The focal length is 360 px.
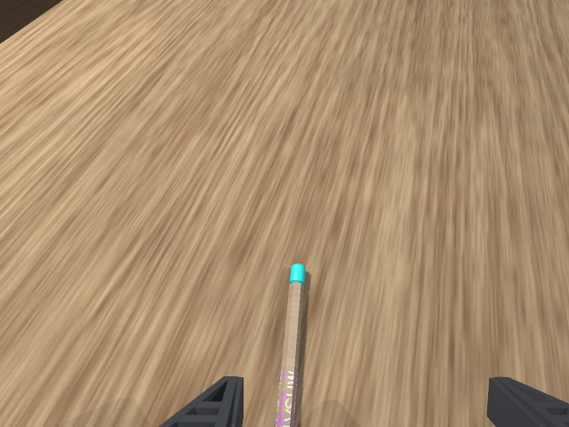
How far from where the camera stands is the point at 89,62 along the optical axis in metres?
0.263

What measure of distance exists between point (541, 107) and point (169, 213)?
0.280 metres

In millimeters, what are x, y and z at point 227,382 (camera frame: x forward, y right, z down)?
(108, -17, 51)

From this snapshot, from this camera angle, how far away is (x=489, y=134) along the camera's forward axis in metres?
0.249

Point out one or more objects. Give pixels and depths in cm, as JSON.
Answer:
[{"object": "pencil", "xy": [291, 349], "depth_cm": 15.2}]

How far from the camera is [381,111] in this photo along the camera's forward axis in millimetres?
255

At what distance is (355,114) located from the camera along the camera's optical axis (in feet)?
0.824

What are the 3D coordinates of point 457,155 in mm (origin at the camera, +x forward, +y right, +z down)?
(235, 113, -38)

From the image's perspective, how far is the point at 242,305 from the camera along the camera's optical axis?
0.168 meters

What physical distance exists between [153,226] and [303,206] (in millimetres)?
82

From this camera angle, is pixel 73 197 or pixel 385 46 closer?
pixel 73 197

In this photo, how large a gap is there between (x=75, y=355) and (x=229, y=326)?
6.5 cm

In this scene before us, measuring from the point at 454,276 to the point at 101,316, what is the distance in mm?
172

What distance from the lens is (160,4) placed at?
0.316m

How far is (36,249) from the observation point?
177 millimetres

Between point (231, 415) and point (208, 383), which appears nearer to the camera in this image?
point (231, 415)

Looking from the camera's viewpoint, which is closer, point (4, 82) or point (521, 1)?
point (4, 82)

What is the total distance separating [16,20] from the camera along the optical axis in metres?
1.709
